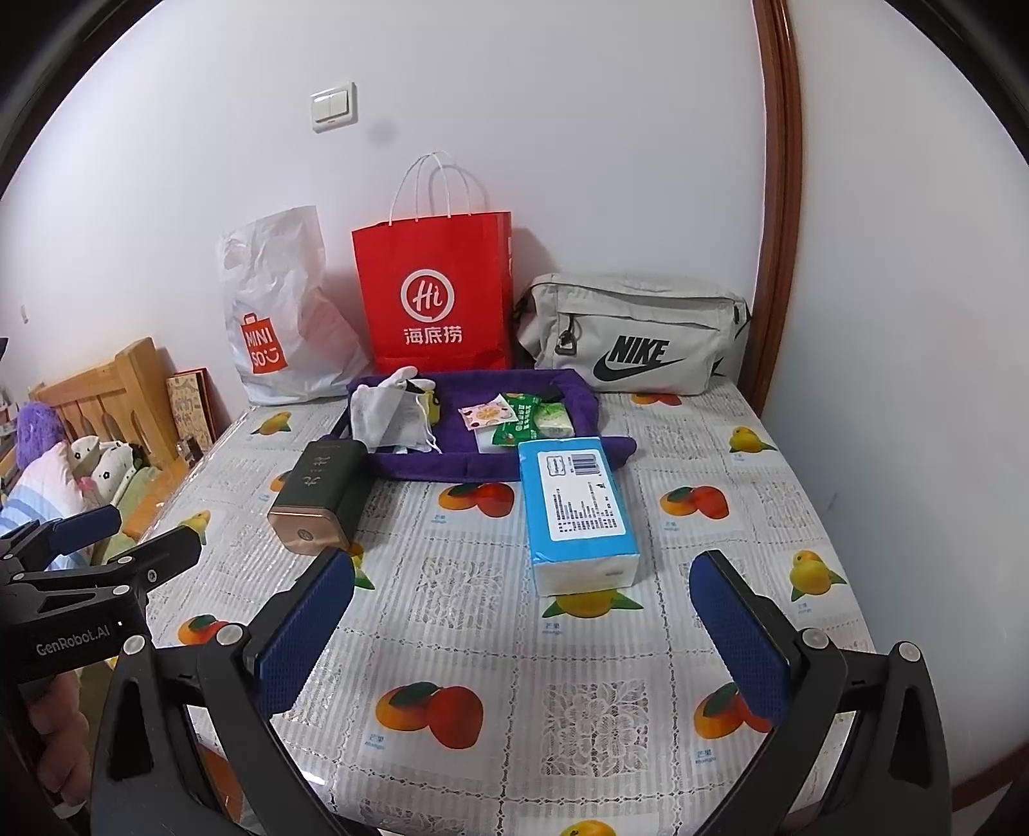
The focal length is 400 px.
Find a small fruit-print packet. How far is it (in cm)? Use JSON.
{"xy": [486, 415], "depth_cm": 49.7}
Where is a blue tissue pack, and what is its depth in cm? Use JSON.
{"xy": [575, 507], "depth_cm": 34.4}
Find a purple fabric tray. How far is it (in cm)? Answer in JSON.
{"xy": [489, 460], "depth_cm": 44.2}
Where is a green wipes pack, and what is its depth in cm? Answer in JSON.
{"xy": [556, 421], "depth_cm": 50.5}
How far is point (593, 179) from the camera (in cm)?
56.1
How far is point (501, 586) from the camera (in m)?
0.344
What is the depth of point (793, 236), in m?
0.528
